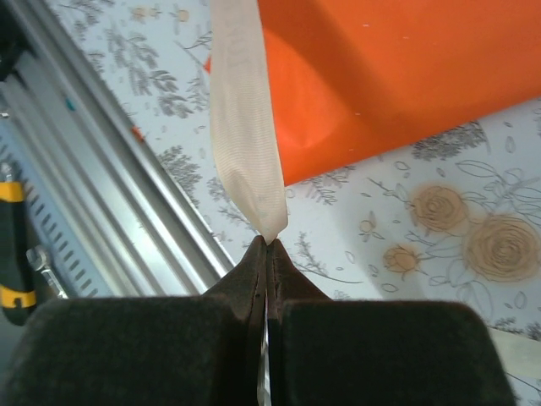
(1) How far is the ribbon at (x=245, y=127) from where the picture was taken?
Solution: 12.9 cm.
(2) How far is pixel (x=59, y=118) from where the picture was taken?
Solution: 30.5 cm.
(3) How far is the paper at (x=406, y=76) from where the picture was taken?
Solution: 17.1 cm.
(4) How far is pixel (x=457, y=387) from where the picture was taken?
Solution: 2.9 cm.
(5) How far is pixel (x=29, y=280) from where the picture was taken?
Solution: 32.4 cm.
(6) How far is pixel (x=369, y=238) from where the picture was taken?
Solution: 21.6 cm.
